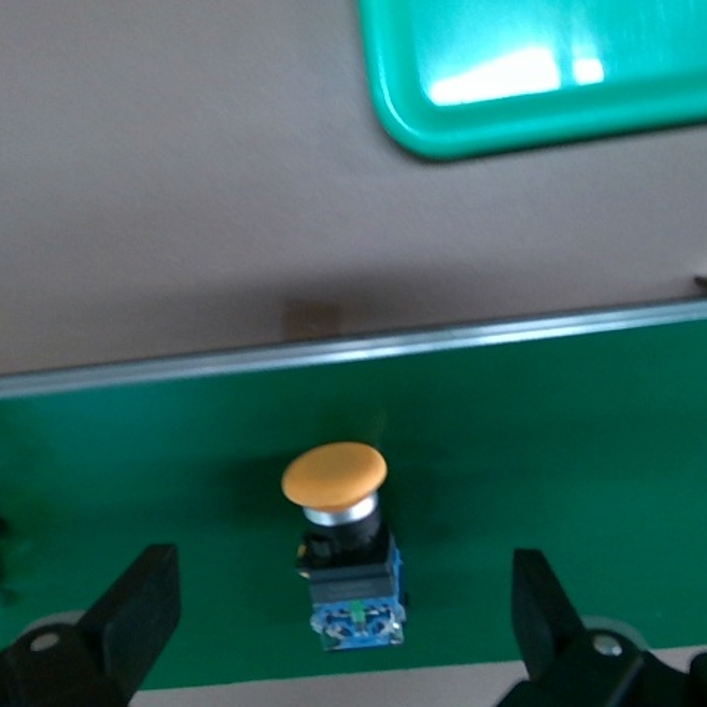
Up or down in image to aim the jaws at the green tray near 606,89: Up.
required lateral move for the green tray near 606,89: Right.
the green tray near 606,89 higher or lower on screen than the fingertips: Higher.
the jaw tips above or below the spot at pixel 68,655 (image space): Above.
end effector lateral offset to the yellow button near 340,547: Left: 0.6cm.
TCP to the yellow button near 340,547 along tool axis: 4.2cm.
